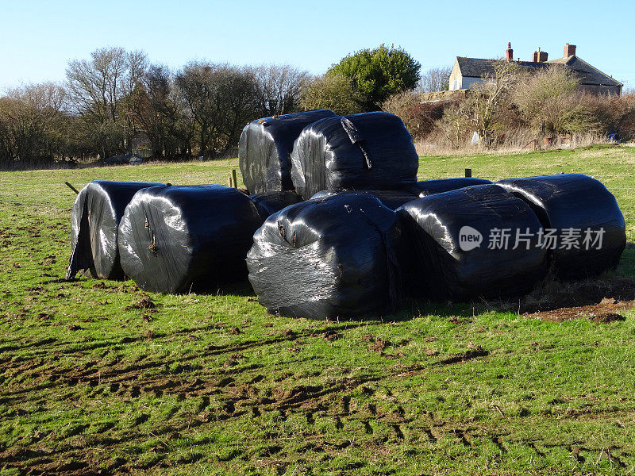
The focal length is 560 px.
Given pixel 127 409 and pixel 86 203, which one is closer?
pixel 127 409

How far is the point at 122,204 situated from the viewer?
27.9 feet

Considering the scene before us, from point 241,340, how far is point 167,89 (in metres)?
39.8

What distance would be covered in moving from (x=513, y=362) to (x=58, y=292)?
247 inches

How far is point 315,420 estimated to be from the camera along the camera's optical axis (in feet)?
13.6

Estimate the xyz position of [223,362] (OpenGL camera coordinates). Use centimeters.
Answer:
(-88, -117, -525)

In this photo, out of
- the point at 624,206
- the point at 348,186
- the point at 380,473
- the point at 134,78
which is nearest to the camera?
the point at 380,473

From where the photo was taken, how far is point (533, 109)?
27.7 m

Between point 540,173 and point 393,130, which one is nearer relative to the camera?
point 393,130

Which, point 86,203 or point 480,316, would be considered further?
point 86,203

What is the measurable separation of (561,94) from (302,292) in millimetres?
25501

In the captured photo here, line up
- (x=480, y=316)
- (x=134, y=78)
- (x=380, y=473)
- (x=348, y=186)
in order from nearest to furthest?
(x=380, y=473), (x=480, y=316), (x=348, y=186), (x=134, y=78)

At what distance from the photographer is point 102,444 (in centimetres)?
393

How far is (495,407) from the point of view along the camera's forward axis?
4.17 meters

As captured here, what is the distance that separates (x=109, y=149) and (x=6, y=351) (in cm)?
3797

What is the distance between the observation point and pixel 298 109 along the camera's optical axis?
40781mm

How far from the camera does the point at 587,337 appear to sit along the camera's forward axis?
5410mm

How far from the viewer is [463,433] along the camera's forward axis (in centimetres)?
386

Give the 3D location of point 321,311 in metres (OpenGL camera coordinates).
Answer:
(0.04, -0.81, -6.22)

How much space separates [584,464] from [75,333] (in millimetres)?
5164

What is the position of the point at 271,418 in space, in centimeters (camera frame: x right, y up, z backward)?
(-34, -134, -419)

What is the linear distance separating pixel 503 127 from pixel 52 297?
82.4ft

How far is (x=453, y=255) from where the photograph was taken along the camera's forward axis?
625 cm
